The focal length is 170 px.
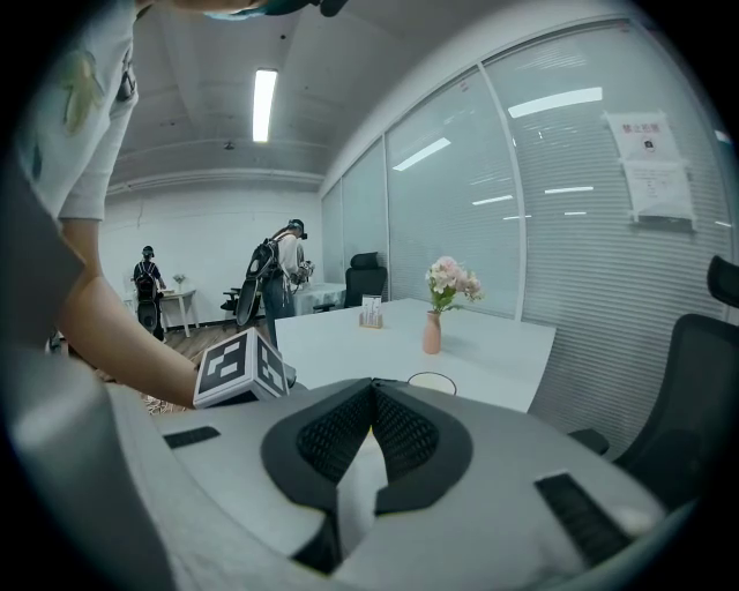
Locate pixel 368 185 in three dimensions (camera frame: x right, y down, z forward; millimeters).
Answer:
(-17, -1203, 1797)

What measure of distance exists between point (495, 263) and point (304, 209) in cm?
361.9

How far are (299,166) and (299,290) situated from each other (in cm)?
265.7

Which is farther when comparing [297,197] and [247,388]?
[297,197]

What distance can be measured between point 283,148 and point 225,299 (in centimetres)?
310.6

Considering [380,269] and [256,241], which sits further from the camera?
[256,241]

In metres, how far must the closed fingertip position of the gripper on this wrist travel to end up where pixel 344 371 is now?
0.386

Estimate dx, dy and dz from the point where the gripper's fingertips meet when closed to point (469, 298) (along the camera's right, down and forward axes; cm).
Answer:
(28.4, -3.3, 34.3)

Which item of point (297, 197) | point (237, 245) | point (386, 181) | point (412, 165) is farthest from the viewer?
point (297, 197)

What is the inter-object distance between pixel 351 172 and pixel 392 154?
0.910 meters

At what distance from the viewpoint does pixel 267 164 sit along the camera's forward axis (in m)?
2.611

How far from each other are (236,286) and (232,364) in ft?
12.427

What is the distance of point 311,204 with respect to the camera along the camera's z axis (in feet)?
11.094

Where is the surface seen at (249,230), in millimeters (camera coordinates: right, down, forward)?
(-2386, -1210, 2951)

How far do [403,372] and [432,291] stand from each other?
0.782 feet

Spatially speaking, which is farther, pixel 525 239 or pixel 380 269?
pixel 380 269

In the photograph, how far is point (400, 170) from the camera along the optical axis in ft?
4.429

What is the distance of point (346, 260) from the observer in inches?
98.27

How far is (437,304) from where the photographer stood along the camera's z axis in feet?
1.595

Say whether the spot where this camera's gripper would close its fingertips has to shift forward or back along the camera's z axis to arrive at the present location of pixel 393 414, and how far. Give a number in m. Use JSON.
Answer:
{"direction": "back", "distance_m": 0.026}

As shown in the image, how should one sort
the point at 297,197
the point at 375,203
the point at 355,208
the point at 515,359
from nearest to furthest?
1. the point at 515,359
2. the point at 375,203
3. the point at 355,208
4. the point at 297,197

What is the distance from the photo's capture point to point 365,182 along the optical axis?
1851 millimetres

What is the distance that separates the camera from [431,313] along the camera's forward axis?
1.703 ft

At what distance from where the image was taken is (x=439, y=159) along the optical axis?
3.301 ft

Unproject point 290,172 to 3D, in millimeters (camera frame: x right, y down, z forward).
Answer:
(-1508, -2242, 2745)

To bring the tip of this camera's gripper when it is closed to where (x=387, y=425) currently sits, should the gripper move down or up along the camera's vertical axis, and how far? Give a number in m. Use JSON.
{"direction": "down", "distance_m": 0.023}

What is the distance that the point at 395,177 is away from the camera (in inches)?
55.72
